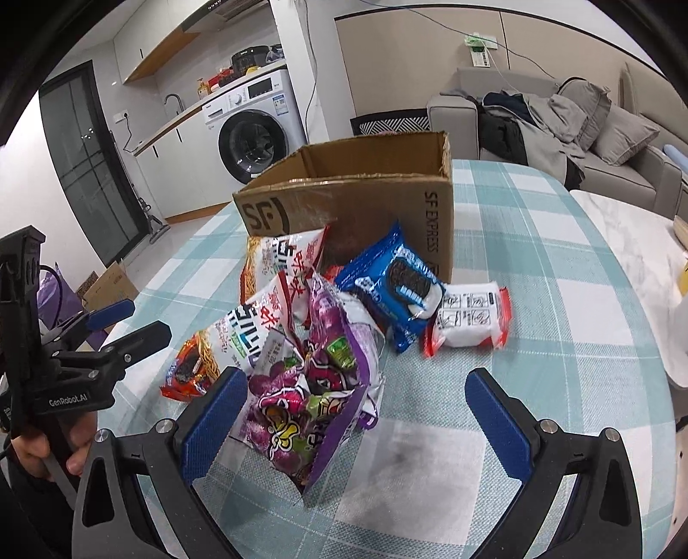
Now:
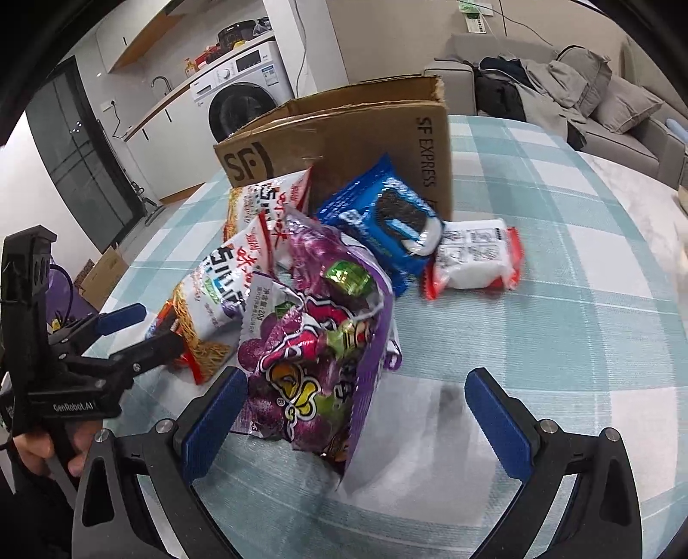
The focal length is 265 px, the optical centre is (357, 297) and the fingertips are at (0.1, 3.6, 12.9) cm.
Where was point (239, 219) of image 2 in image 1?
[257, 270]
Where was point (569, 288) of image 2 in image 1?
[552, 343]
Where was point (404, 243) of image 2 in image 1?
[410, 308]
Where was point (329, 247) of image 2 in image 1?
[336, 319]
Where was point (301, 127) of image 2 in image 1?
[318, 189]
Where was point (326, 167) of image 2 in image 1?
[339, 226]
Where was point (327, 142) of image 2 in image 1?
[342, 204]
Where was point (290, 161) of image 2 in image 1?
[305, 217]
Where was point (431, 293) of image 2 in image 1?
[428, 350]
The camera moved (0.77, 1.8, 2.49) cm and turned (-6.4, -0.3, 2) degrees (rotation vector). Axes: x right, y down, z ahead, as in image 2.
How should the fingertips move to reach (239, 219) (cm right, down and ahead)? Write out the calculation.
Same point in image 1: (257, 270)
Lens distortion: too large to triangulate
Depth ≈ 19.2 cm
Right of the camera ≈ -9.5 cm
Down from the camera ≈ -6.3 cm
From the fingertips = (right, down, depth) - fingertips = (-9.5, -6.3, 19.2) - (0.1, 3.6, 12.9) = (-9.6, -9.9, 6.3) cm
Between the fingers? no
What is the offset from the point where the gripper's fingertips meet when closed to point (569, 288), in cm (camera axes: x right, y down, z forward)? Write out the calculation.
Same point in image 1: (552, 343)
Lens distortion: too large to triangulate
Depth ≈ 14.1 cm
Right of the camera ≈ 14.9 cm
Down from the camera ≈ -0.6 cm
From the fingertips = (right, down, depth) - fingertips = (14.9, -0.6, 14.1) - (0.1, 3.6, 12.9) = (14.8, -4.2, 1.2) cm
Between the fingers? no
